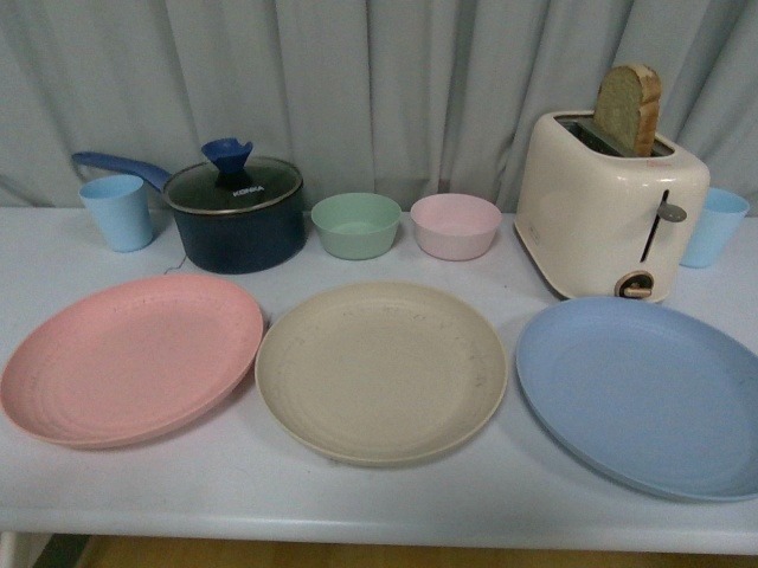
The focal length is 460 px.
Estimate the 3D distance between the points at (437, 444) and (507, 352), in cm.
11.6
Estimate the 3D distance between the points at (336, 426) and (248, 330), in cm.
15.3
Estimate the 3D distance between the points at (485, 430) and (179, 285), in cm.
35.5
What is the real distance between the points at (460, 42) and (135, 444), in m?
0.538
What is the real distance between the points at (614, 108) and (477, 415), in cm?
39.0
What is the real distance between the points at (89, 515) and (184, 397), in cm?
10.6
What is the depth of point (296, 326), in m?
0.465
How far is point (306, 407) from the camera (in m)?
0.394
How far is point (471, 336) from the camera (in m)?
0.456
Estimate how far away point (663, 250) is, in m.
0.458
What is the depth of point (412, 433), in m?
0.382
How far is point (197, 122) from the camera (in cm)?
60.1
